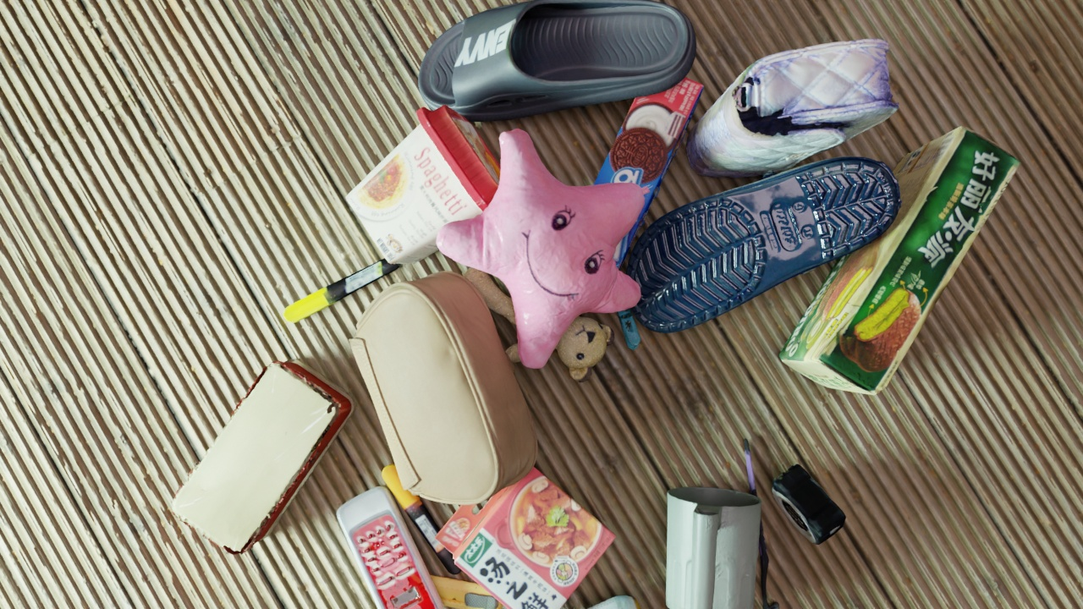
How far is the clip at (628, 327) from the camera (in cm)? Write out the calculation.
Opposite edges: (624, 310), (635, 349)
True size: about 3.9 cm
Size in pixels = sqrt((635 - 624)^2 + (349 - 310)^2) = 41 px
Focal length: about 780 px
Distance from the camera = focal length * true size / size in pixels = 780 * 3.9 / 41 = 74.2 cm
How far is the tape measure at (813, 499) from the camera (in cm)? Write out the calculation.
Opposite edges: (780, 474), (833, 534)
True size: about 7.4 cm
Size in pixels = sqrt((833 - 780)^2 + (534 - 474)^2) = 80 px
Distance from the camera = focal length * true size / size in pixels = 780 * 7.4 / 80 = 72.2 cm
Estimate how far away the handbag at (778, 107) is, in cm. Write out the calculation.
Opposite edges: (686, 153), (887, 60)
True size: about 19.1 cm
Size in pixels = sqrt((887 - 686)^2 + (153 - 60)^2) = 221 px
Distance from the camera = focal length * true size / size in pixels = 780 * 19.1 / 221 = 67.4 cm
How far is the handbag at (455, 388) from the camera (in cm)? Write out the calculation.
Opposite edges: (403, 282), (486, 500)
True size: about 21.2 cm
Size in pixels = sqrt((486 - 403)^2 + (500 - 282)^2) = 233 px
Distance from the camera = focal length * true size / size in pixels = 780 * 21.2 / 233 = 71.0 cm
